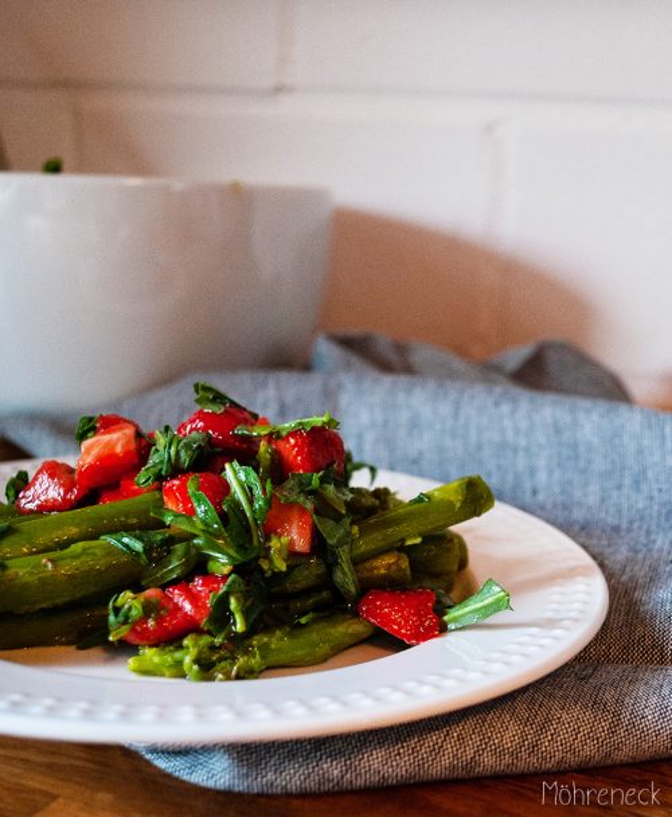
[request] Ignore everything else; how wide is the green asparagus spear @ (x=253, y=651)?
[reply] 12 mm.
[request] Tell me the actual length of the sliced strawberry @ (x=175, y=610).
1) 57 mm 2) 80 mm 3) 112 mm 4) 40 mm
[reply] 4) 40 mm
[request] The arugula leaf @ (x=213, y=528) width?
1) 65 mm 2) 36 mm 3) 20 mm
[reply] 3) 20 mm
[request] Hey, how wide's the sliced strawberry @ (x=175, y=610)?
[reply] 18 mm.
